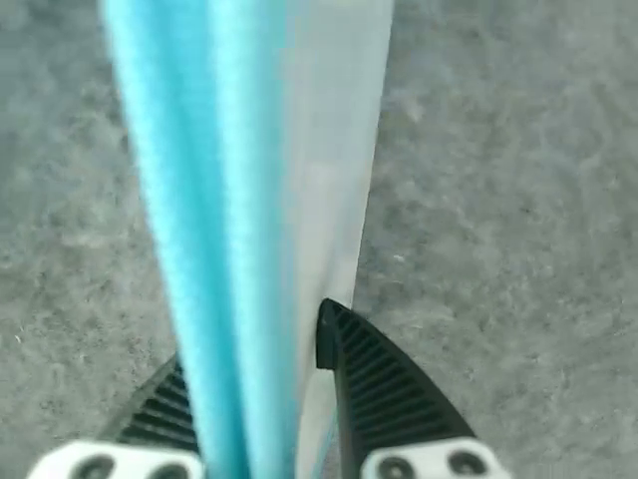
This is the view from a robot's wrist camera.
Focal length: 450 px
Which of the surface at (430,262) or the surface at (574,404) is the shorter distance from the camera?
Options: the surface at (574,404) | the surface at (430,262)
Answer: the surface at (430,262)
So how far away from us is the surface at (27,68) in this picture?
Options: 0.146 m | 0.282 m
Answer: 0.146 m
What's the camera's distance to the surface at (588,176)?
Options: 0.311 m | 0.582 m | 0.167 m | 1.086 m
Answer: 0.167 m
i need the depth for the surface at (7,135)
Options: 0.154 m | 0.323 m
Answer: 0.154 m
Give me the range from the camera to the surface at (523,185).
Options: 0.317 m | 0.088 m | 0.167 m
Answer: 0.167 m
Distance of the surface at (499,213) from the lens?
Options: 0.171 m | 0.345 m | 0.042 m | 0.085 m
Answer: 0.171 m
